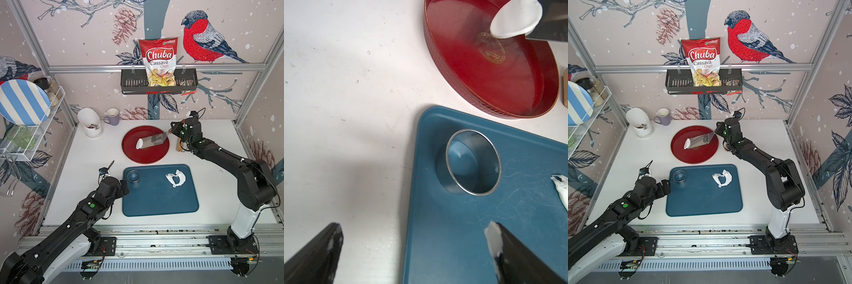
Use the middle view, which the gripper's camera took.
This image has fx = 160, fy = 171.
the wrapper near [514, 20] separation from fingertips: 259 millimeters
